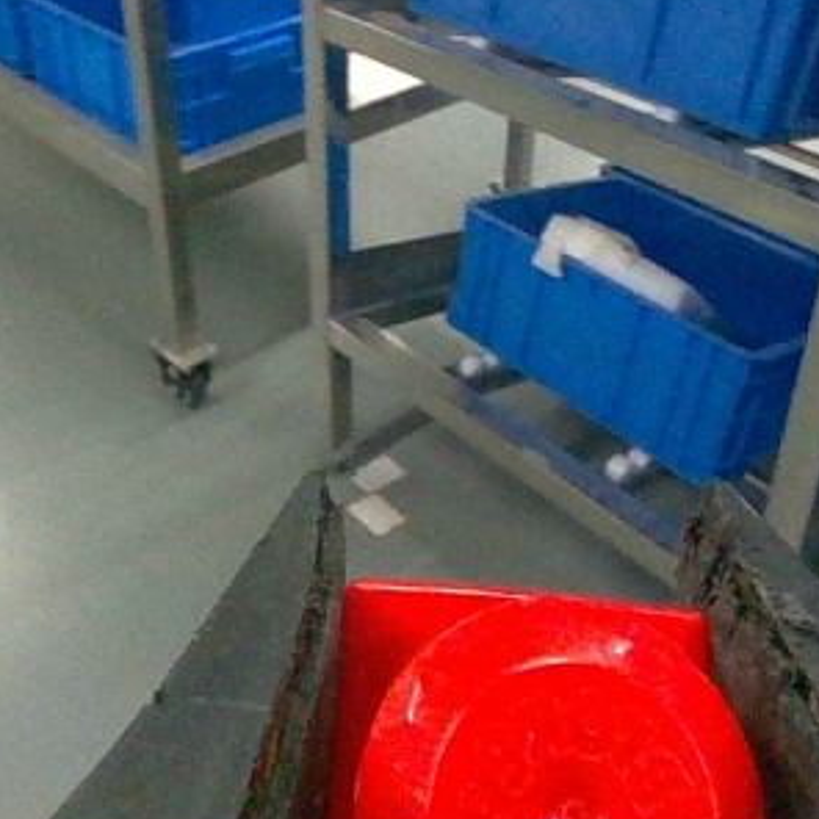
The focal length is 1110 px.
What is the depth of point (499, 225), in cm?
130.5
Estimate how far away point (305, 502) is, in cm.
8.8
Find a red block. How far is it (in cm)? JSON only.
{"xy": [540, 759], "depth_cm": 7.2}
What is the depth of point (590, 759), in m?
0.072
